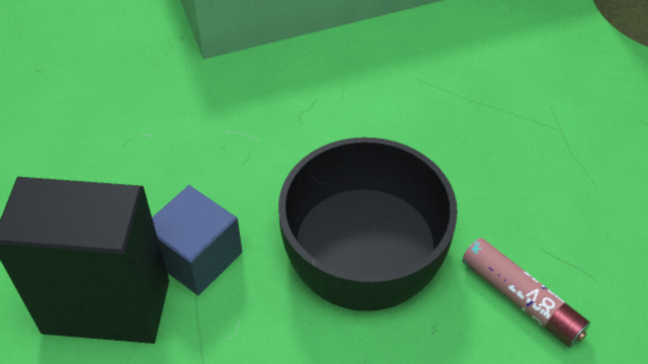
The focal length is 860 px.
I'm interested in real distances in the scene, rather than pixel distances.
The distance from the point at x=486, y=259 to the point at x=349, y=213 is 5.0 cm.
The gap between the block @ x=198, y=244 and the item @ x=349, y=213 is 1.3 cm.
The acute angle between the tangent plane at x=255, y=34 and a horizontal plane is 90°.
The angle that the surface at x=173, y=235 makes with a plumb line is 90°.
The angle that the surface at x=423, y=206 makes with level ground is 74°.
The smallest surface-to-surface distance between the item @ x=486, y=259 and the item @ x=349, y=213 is 0.6 cm.
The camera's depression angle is 52°.
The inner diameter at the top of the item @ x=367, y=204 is 5.3 cm.
